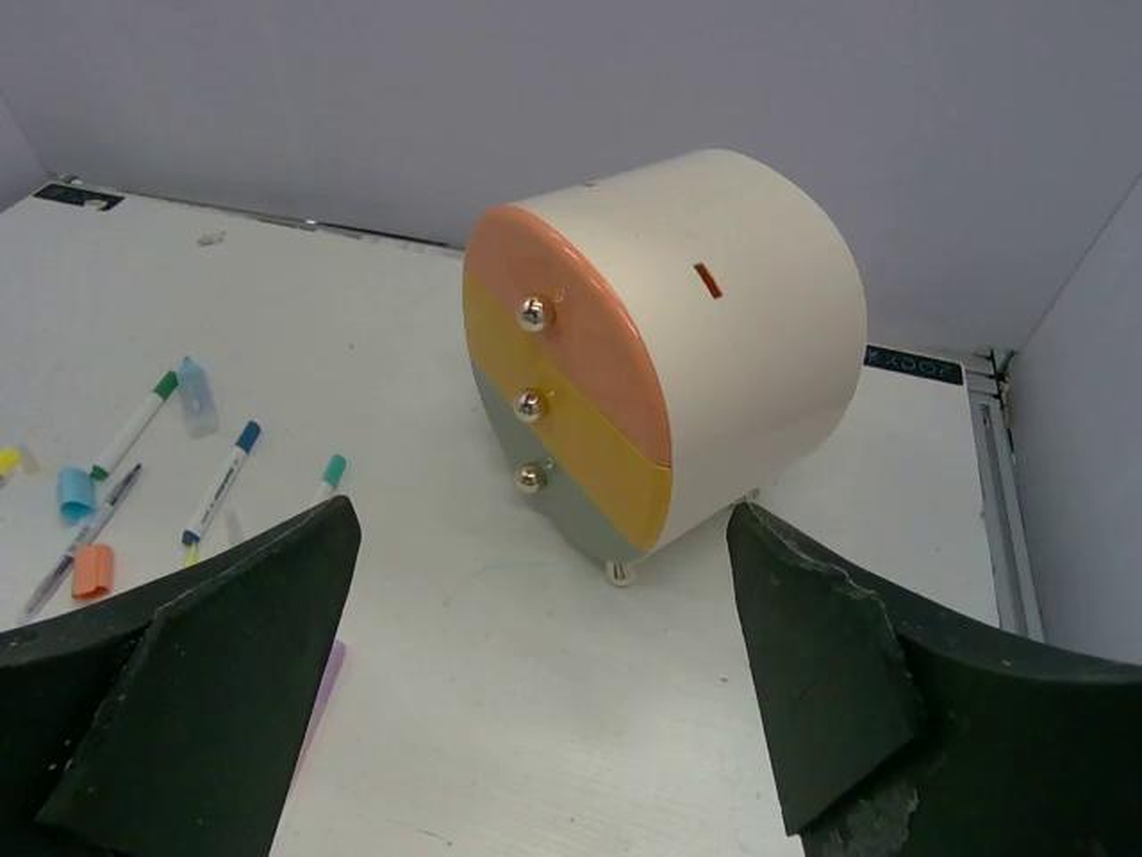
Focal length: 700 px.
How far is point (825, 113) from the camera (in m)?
0.61
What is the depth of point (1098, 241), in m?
0.61
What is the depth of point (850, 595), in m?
0.09
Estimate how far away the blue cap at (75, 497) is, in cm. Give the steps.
Actual size ≈ 4.3 cm
Edges: (75, 468), (75, 522)
Apparent size = 522 - 468 = 54 px
Distance from the camera = focal length · actual size / apparent size = 700 · 4.3 / 54 = 55.7 cm
